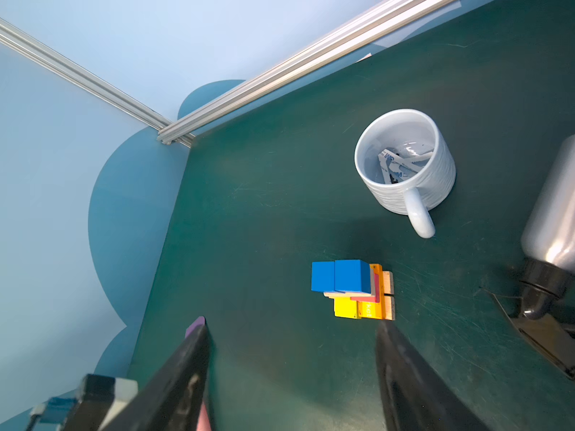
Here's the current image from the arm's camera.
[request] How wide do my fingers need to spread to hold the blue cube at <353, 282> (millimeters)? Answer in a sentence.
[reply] Side to side, the width of the blue cube at <353, 282> is about 36mm.
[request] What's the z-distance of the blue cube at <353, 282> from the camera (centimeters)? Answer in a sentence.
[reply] In camera coordinates, the blue cube at <353, 282> has a depth of 24.8cm.
